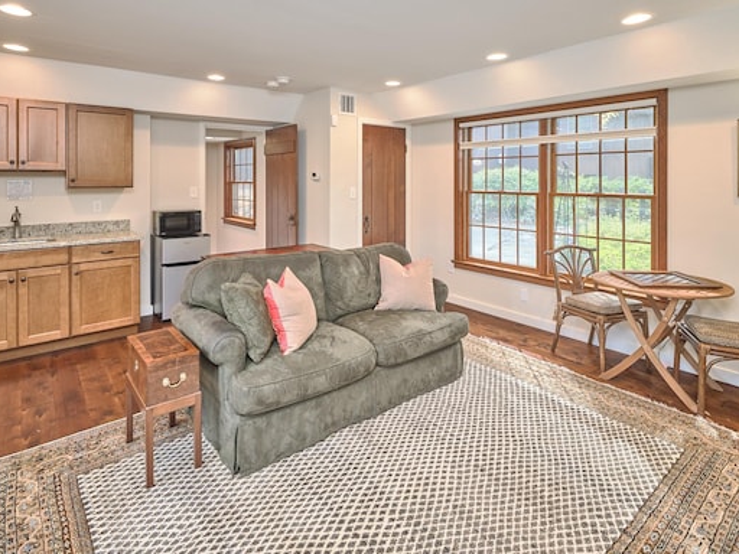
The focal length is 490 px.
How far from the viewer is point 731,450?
266cm

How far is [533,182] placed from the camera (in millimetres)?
5018

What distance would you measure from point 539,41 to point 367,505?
3.47 meters

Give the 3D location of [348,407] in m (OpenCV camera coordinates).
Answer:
(-0.12, 0.73, 2.77)

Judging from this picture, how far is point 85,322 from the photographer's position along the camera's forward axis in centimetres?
419

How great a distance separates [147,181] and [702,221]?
4.95m

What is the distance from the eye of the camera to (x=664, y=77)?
3.52 metres

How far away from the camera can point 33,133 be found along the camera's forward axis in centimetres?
406

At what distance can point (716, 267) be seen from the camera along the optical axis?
3.71 meters

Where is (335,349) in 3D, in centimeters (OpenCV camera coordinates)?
(-19, 40, 270)

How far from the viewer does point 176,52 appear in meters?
3.97

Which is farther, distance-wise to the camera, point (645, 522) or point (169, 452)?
point (169, 452)

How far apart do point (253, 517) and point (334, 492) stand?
1.21 ft

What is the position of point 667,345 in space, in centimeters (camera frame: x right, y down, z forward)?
(236, 54, 401)

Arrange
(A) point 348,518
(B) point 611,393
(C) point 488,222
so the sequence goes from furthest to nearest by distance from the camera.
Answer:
(C) point 488,222 > (B) point 611,393 > (A) point 348,518

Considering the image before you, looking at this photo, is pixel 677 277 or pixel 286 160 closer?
pixel 677 277

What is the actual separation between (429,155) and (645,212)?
102 inches

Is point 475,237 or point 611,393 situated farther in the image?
point 475,237

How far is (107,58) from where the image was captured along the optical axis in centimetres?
414

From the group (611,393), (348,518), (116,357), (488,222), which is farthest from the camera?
(488,222)

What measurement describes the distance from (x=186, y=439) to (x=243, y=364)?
65 cm

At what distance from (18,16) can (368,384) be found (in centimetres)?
323

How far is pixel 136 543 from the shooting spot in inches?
73.7
